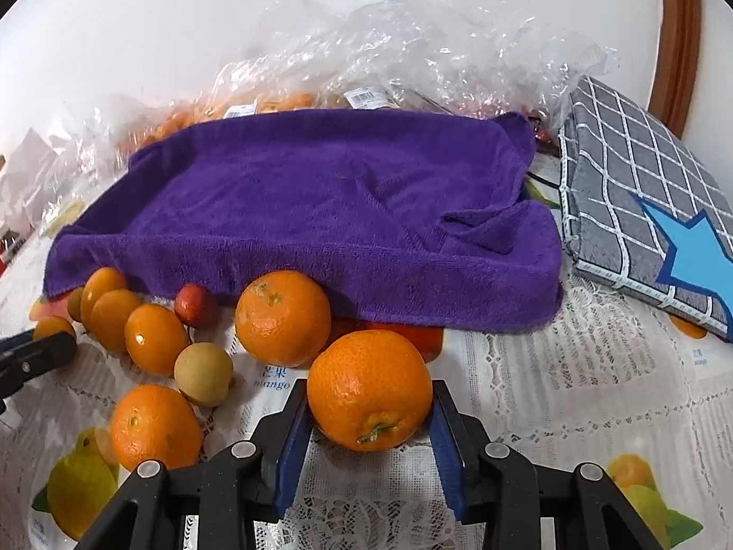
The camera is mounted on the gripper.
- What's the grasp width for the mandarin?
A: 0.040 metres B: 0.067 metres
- A
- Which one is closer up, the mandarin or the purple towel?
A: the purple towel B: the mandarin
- B
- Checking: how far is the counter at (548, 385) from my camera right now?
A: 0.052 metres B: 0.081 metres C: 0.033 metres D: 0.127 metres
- D
